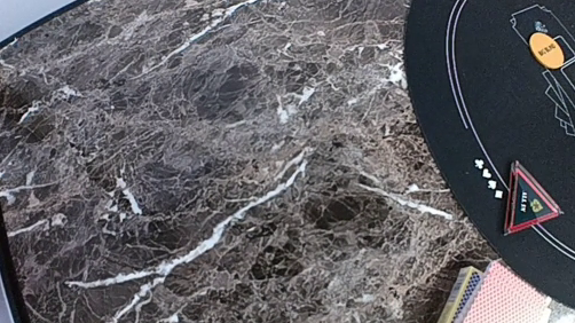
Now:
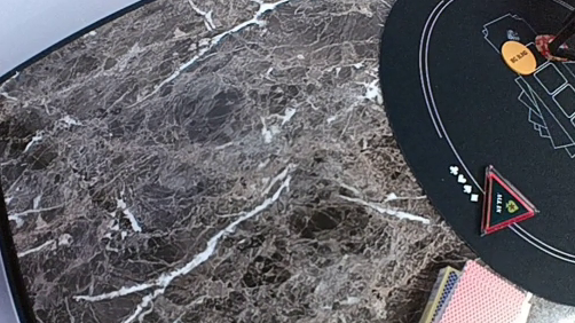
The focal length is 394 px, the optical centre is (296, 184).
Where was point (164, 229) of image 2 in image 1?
[166, 212]
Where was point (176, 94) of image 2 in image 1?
[186, 66]
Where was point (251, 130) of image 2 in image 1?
[265, 108]
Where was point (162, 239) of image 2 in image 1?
[164, 224]
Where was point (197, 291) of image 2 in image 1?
[200, 282]
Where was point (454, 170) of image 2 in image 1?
[479, 163]
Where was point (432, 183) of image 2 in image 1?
[456, 176]
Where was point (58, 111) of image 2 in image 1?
[57, 81]
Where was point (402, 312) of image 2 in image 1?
[419, 312]
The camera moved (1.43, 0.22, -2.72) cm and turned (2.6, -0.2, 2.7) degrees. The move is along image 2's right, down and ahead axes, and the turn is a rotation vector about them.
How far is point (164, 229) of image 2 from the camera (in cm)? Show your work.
Same point in image 1: (166, 212)
Lens distortion: too large to triangulate
Depth by eye ≈ 33.3 cm
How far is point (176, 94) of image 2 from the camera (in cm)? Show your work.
Same point in image 1: (186, 66)
Lens distortion: too large to triangulate
Depth by eye ≈ 38.0 cm
